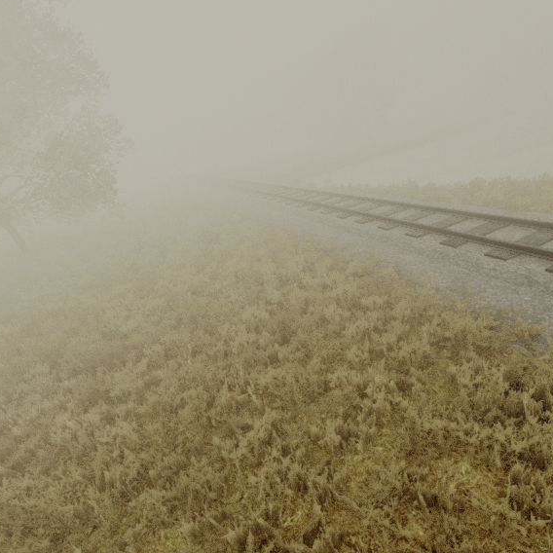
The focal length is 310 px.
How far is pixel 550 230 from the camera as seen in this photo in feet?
24.0

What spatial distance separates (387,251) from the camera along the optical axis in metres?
8.65

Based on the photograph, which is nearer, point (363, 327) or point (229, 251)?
point (363, 327)

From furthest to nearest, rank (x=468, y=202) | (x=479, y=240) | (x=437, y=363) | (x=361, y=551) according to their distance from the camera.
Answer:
(x=468, y=202)
(x=479, y=240)
(x=437, y=363)
(x=361, y=551)

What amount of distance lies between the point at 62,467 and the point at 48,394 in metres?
2.35

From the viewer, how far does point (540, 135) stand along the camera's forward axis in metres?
29.0

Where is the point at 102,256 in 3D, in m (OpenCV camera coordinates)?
(-8.31, -0.95, 15.10)

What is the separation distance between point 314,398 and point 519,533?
283 centimetres

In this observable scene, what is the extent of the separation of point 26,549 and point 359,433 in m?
3.94

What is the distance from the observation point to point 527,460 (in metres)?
3.60

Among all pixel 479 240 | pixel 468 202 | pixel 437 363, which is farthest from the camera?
pixel 468 202

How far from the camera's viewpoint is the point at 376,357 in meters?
5.70

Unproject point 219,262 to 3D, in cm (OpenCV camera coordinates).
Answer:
(-202, -50, 1117)

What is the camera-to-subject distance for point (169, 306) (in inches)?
357

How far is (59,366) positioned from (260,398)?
560 centimetres

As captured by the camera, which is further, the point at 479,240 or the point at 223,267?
the point at 223,267

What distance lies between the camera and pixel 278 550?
319 centimetres

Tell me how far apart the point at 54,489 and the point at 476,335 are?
661 cm

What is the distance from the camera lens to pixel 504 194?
1118 cm

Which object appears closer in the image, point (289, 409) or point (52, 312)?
point (289, 409)
